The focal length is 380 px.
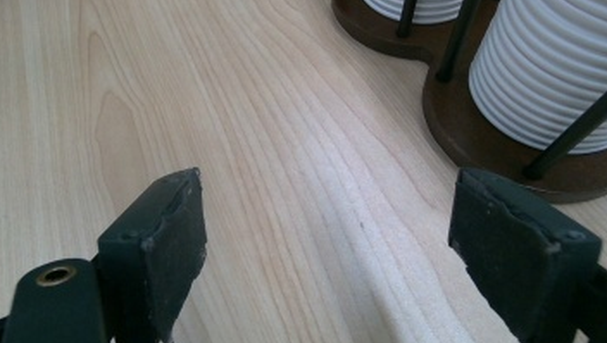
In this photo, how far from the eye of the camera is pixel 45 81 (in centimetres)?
23.0

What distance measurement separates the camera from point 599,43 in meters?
0.123

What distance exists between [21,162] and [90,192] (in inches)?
1.93

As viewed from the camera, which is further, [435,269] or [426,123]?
[426,123]

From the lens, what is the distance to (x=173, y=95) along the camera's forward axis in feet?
0.713

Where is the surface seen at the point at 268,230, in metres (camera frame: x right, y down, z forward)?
(-0.016, 0.027, 0.173)

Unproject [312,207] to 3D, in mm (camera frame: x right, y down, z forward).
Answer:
(4, 17, 177)

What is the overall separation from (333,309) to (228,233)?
58 millimetres

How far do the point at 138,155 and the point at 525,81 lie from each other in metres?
0.185

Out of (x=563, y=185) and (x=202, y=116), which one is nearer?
(x=563, y=185)

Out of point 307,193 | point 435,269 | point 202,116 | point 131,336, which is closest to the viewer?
point 131,336

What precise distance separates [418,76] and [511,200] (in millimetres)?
147

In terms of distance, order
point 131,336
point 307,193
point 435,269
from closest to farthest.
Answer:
1. point 131,336
2. point 435,269
3. point 307,193

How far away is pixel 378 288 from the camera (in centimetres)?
15.7

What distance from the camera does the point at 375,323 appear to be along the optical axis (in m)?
0.151

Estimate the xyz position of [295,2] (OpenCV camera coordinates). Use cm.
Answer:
(-0.5, -11.3, 25.0)

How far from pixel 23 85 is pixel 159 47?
8.7 centimetres

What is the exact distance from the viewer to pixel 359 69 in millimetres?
217

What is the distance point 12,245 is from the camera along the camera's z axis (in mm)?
177

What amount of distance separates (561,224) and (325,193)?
0.117 metres

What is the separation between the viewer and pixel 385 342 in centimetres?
14.7

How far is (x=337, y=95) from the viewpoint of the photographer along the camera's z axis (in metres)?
0.209

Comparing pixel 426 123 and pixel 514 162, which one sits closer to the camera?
pixel 514 162
